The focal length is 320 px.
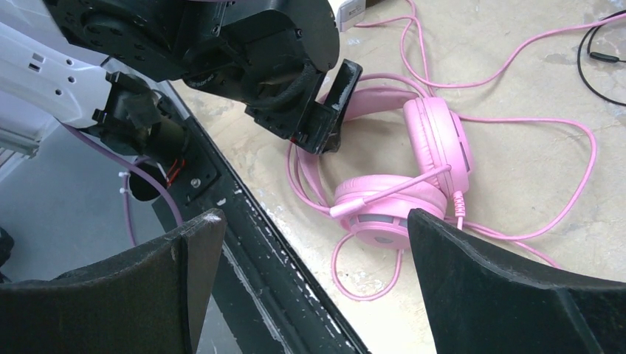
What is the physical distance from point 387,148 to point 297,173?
0.115 m

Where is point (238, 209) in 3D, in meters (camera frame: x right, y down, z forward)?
(-0.109, 0.036, 0.436)

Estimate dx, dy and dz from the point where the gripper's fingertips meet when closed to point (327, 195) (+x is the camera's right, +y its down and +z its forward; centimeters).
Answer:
(1.2, 0.1, 25.4)

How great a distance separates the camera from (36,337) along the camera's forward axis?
5.4cm

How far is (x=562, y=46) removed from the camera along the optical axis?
35.7 cm

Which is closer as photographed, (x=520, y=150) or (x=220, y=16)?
(x=220, y=16)

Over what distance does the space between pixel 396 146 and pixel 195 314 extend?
0.321 metres

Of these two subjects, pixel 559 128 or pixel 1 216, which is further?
pixel 1 216

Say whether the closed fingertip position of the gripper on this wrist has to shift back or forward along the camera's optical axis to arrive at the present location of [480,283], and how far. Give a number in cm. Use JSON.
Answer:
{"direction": "back", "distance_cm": 6.6}

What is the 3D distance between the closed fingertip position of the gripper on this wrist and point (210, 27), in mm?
140

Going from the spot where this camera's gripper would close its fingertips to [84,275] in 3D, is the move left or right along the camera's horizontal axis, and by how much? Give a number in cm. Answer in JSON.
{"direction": "left", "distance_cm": 5.3}

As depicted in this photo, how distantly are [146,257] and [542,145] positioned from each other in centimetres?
38.2

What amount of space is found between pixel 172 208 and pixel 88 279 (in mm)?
428

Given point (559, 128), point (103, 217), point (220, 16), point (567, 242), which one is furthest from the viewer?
point (103, 217)

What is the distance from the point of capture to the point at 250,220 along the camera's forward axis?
42.6cm

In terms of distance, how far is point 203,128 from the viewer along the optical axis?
0.508 m

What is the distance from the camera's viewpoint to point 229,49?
20.6cm

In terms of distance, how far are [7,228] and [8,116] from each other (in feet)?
0.681

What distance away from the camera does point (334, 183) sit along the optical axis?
1.325ft

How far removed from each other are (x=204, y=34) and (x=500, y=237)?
0.322 meters

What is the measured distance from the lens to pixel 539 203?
0.323m

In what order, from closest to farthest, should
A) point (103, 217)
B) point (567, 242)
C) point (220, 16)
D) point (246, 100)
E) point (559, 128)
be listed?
1. point (220, 16)
2. point (246, 100)
3. point (567, 242)
4. point (559, 128)
5. point (103, 217)

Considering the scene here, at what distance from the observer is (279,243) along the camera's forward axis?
40.4cm

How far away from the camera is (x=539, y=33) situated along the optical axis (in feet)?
1.208

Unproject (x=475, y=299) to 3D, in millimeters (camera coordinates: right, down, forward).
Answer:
(42, 32, 87)

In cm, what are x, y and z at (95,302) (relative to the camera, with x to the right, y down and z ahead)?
(-4.5, 2.4, 6.4)

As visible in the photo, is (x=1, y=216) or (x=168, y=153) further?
(x=1, y=216)
